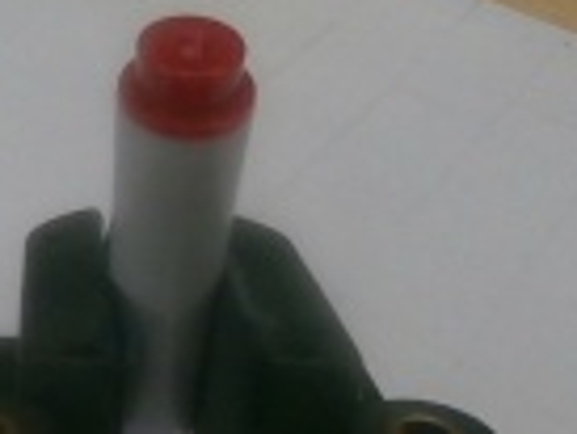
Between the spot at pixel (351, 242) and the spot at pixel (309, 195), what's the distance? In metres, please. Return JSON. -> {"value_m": 0.019}
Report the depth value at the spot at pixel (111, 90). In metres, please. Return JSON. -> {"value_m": 0.266}
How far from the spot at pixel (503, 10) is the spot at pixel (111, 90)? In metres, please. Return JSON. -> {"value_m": 0.141}
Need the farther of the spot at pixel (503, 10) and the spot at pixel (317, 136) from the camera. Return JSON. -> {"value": "spot at pixel (503, 10)"}
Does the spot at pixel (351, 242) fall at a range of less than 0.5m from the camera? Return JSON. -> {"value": true}
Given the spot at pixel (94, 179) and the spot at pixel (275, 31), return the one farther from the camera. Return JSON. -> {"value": "spot at pixel (275, 31)"}
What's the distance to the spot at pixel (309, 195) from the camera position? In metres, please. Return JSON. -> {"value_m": 0.249}
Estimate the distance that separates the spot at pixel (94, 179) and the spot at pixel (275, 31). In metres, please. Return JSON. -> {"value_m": 0.093}
